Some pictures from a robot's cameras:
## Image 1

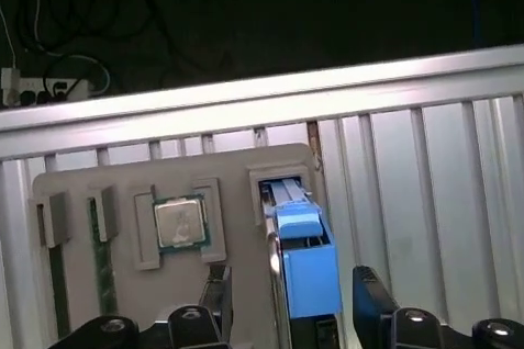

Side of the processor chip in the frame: left.
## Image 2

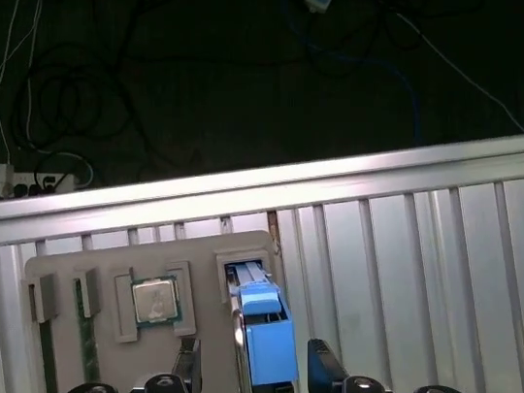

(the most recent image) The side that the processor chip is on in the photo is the left.
